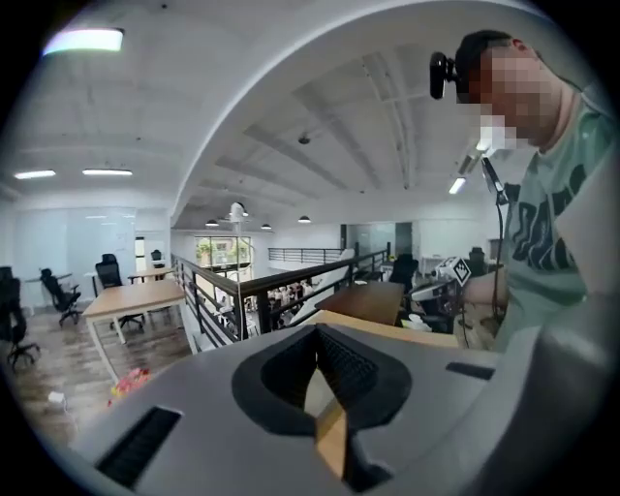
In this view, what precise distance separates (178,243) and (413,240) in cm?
1088.7

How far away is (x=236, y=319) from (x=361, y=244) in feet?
24.820

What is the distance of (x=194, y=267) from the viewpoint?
4.524 ft

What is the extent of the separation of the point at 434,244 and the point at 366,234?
11.171ft

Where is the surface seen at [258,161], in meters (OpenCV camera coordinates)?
(-1.564, -2.618, 3.730)

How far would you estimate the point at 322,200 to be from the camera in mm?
6979

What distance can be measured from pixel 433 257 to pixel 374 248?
3.100 meters

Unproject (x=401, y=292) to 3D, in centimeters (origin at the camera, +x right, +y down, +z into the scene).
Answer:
(88.5, 40.7, 128.9)

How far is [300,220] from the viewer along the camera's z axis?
6.267m

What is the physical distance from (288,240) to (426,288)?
8.017m

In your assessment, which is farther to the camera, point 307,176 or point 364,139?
point 307,176

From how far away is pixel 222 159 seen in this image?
3301 mm

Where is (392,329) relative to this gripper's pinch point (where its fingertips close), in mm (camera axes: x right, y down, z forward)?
(429, 374, 567)

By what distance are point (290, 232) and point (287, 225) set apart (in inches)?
16.81

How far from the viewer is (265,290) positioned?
0.816 metres

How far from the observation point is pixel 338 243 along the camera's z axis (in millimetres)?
6953

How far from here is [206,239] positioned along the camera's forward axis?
640.5 centimetres

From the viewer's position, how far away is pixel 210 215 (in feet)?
20.936

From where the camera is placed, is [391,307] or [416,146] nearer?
[391,307]

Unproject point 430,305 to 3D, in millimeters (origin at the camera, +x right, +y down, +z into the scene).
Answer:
(335, 155, 333)

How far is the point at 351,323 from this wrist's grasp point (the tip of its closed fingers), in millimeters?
823

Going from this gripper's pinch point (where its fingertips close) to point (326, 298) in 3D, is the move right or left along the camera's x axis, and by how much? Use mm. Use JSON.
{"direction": "right", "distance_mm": 127}

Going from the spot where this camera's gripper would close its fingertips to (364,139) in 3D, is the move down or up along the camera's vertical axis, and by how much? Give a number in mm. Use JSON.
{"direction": "up", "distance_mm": 2603}

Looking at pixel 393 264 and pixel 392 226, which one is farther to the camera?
pixel 392 226

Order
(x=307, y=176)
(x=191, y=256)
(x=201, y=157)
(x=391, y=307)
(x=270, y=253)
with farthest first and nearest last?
(x=270, y=253) > (x=191, y=256) > (x=307, y=176) > (x=201, y=157) > (x=391, y=307)

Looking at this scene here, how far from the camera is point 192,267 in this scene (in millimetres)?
1466

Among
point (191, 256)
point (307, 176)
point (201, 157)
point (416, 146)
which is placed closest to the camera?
point (201, 157)
